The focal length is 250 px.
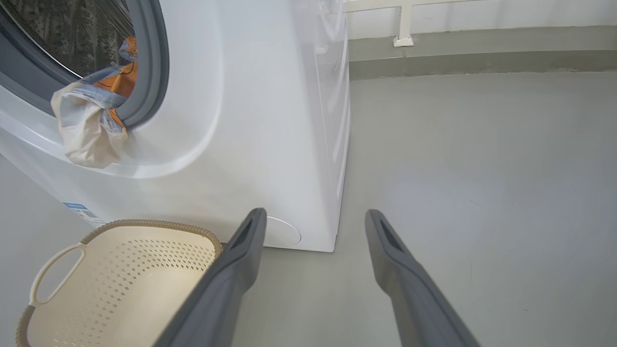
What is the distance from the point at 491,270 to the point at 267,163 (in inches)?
16.04

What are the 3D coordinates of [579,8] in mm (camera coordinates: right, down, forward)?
(961, -585, 811)

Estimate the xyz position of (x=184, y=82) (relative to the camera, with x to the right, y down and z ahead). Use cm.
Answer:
(-13.4, -9.9, 26.8)

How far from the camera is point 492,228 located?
45.5 centimetres

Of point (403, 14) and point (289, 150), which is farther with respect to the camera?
point (403, 14)

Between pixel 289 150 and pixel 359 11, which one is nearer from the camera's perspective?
pixel 289 150

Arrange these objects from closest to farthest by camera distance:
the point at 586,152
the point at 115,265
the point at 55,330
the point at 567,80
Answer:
1. the point at 55,330
2. the point at 115,265
3. the point at 586,152
4. the point at 567,80

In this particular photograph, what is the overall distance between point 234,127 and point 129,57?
0.289m

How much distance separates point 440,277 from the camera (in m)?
0.412

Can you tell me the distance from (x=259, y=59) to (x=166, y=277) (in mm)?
487

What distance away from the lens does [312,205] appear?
14.08 inches

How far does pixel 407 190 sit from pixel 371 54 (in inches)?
22.47

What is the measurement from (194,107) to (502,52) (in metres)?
0.953

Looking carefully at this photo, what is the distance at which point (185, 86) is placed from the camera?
27.2 cm

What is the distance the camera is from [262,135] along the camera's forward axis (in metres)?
0.278

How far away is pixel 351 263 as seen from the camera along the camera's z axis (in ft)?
1.495

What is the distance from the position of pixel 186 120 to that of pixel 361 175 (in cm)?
41.5

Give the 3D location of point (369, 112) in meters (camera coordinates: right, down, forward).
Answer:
(0.193, -0.194, 0.789)

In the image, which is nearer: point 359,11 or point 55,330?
point 55,330

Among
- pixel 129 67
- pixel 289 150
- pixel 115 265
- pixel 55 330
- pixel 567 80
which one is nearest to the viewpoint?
pixel 289 150

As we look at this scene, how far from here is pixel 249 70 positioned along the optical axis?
22.4 centimetres

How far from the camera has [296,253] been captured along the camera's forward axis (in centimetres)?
48.7

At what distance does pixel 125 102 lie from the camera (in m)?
0.302
